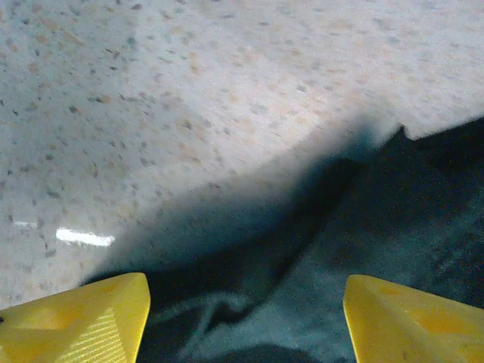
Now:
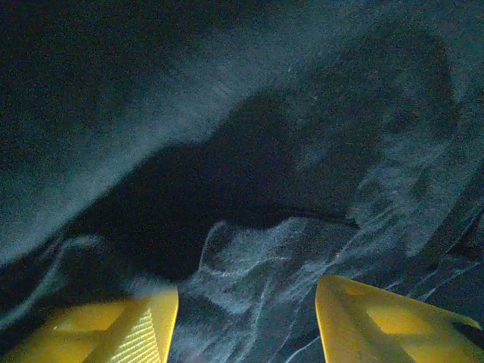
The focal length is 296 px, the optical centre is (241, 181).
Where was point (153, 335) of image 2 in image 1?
on the gripper
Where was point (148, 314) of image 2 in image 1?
on the gripper
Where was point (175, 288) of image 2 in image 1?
on the gripper
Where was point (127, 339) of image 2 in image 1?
on the gripper
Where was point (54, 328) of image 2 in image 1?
on the gripper
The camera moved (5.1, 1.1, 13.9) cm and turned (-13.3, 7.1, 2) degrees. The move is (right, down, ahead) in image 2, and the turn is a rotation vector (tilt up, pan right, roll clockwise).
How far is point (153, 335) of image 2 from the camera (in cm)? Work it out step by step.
Same point in image 1: it moves with the camera, so can't triangulate
Depth by eye ≈ 7.2 cm
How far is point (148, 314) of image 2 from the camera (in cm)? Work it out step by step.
Same point in image 1: it moves with the camera, so can't triangulate
Depth by eye ≈ 6.9 cm
